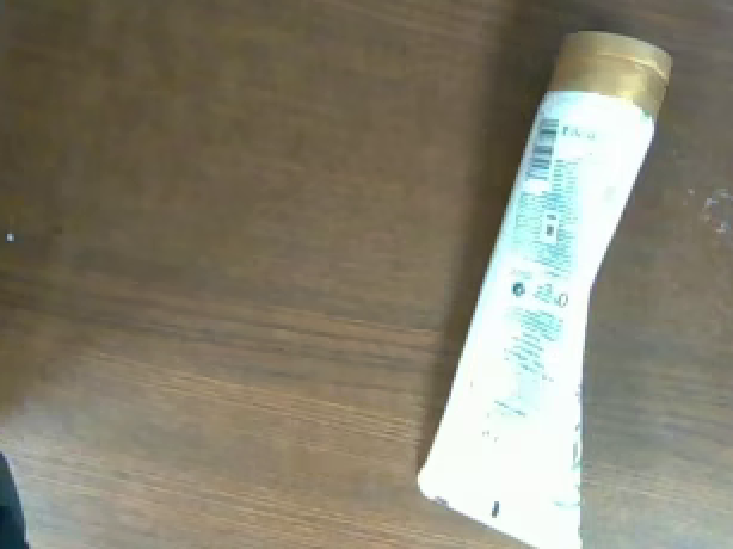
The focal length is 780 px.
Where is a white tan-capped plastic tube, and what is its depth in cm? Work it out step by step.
Pixel: (504, 457)
Edges: (497, 528), (588, 35)
Span in the image = √((588 − 497)² + (528 − 35)²) = 501 px
True span ≈ 21.0 cm
Distance from the camera = focal length × true span / span in the image = 780 × 21.0 / 501 = 32.7 cm
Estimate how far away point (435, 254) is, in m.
0.356
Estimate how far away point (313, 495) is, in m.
0.354
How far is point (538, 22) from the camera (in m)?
0.358
